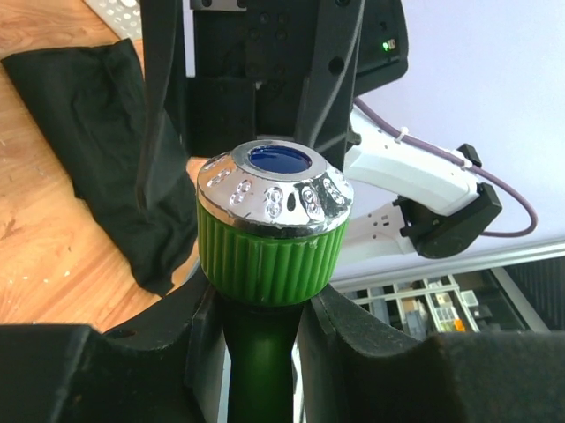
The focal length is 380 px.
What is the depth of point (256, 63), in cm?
21.5
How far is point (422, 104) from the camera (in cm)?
76.7
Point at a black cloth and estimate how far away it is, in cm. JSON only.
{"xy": [79, 83], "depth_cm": 43.7}
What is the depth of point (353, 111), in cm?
36.4
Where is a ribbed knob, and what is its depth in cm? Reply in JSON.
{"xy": [274, 193], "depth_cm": 8.7}
